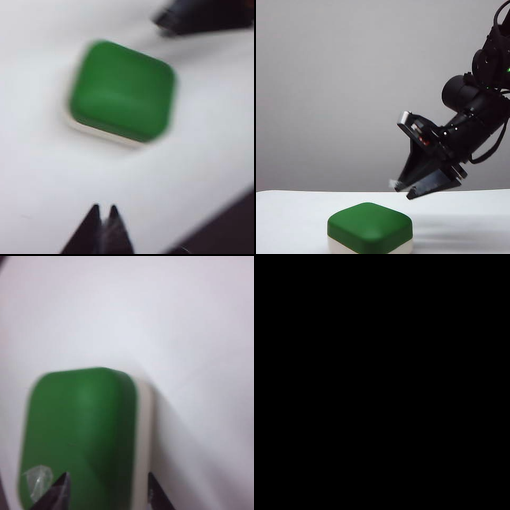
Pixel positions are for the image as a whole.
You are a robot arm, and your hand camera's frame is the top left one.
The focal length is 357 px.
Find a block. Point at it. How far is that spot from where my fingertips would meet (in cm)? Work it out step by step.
Where the fingertips would meet: at (102, 218), depth ≈ 9.5 cm
Block: at (123, 85), depth ≈ 33.5 cm
Forward = object depth - fingertip depth = 33.5 - 9.5 = 24.0 cm
Right of the fingertips ≈ -0.4 cm
Down from the fingertips ≈ -2.8 cm
Total distance = √(forward² + right² + down²) = √(24.0² + (-0.4)² + (-2.8)²) = 24.2 cm
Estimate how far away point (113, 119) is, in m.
0.324
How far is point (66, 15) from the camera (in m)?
0.416
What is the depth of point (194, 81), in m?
0.441
